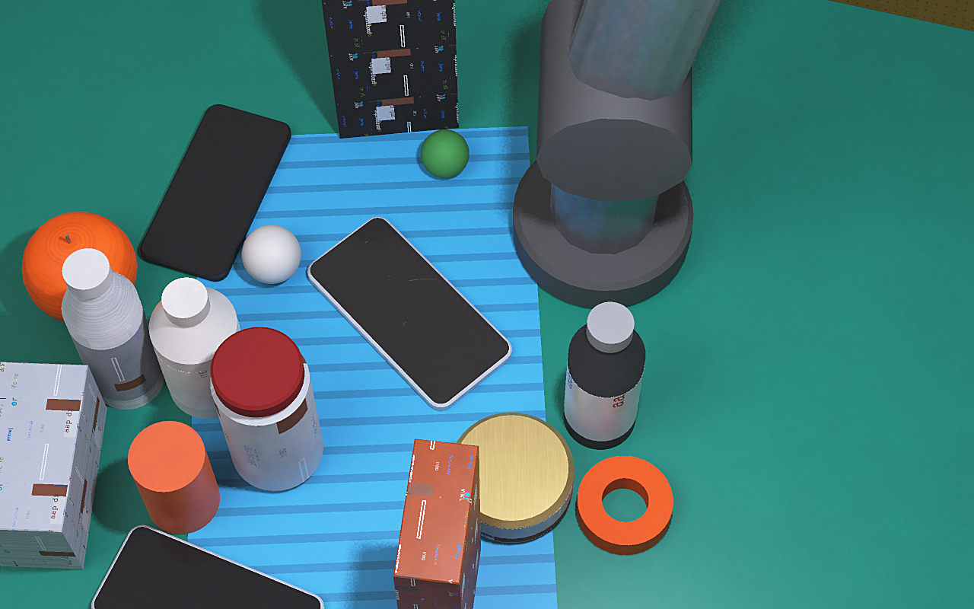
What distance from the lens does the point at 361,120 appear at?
1408mm

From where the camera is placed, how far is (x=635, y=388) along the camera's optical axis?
48.85 inches

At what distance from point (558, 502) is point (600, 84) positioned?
0.285 m

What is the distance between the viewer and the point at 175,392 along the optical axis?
1296 millimetres

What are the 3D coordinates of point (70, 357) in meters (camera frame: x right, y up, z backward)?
(-0.299, -0.038, -1.343)

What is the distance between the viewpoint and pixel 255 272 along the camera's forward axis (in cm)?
134.3

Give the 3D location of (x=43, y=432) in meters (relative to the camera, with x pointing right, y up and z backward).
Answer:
(-0.293, -0.085, -1.237)

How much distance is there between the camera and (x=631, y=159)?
1.197 metres

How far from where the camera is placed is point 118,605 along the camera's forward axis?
1247mm

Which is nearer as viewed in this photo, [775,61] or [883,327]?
[883,327]

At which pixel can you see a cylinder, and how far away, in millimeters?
(174, 476), 1216 millimeters

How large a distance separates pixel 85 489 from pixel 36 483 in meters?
0.052

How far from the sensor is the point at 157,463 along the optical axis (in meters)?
1.220

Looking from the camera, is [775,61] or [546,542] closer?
[546,542]

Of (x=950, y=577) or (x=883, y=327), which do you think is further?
(x=883, y=327)

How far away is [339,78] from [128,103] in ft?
0.628

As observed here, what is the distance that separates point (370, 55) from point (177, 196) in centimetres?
18.6

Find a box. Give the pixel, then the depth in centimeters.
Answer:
(440,528), 109.1 centimeters

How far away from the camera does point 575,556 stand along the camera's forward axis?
1.272 m
